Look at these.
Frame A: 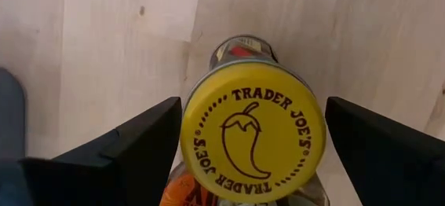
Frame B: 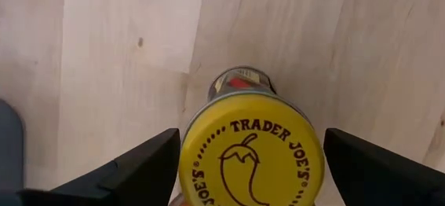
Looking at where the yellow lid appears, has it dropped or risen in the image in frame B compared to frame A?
dropped
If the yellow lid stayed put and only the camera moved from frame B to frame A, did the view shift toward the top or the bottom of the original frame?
the bottom
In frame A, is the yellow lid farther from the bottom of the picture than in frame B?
yes
